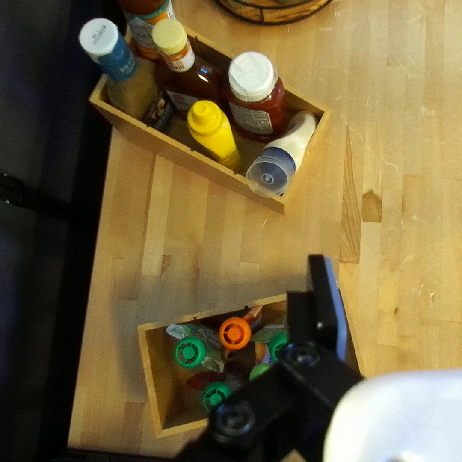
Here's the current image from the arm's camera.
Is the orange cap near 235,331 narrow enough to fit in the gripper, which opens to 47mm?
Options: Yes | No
Yes

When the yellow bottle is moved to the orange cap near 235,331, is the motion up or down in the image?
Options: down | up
down

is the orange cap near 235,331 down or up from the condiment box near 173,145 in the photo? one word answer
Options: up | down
down

